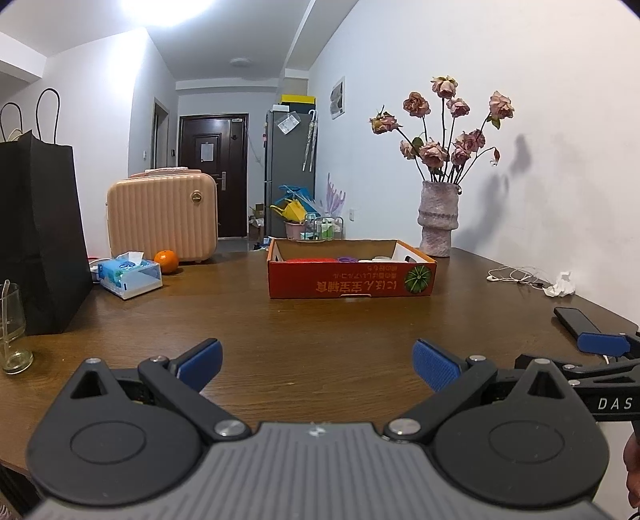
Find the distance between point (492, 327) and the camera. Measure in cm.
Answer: 43.7 centimeters
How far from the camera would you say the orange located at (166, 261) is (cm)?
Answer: 63.7 centimeters
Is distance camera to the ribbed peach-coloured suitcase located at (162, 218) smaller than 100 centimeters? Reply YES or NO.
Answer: YES
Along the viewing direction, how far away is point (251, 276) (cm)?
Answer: 65.5 centimeters
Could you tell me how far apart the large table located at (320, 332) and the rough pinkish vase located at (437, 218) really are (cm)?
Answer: 61.9 centimeters
